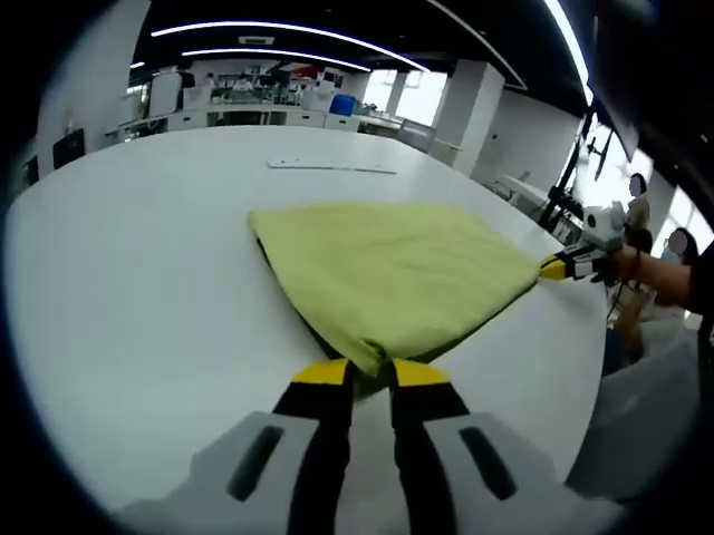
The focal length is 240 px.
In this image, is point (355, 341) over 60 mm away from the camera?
yes

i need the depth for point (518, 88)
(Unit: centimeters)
331

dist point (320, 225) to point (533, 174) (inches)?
208

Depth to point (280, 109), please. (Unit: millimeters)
1844

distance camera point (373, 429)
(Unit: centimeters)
11

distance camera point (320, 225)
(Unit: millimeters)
255

